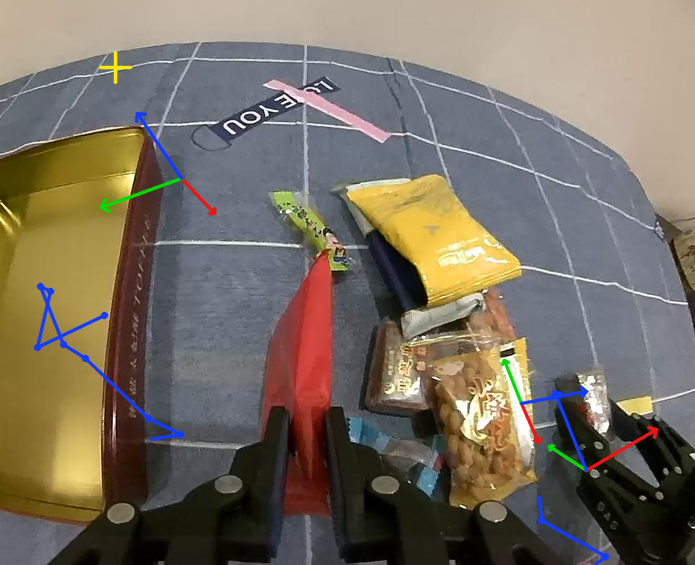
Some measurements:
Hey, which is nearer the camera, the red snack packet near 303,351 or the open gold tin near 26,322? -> The red snack packet
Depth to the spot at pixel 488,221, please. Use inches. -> ~11.0 inches
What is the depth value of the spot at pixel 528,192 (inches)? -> ~12.4 inches
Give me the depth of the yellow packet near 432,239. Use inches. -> ~7.5 inches
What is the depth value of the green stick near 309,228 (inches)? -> ~8.6 inches
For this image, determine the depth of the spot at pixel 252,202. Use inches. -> ~9.2 inches
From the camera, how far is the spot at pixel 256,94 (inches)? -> ~11.5 inches
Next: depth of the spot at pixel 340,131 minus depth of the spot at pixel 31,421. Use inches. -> ~6.0 inches
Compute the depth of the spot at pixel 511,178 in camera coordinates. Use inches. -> ~12.5 inches
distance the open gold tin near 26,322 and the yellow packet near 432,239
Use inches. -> ~10.3 inches
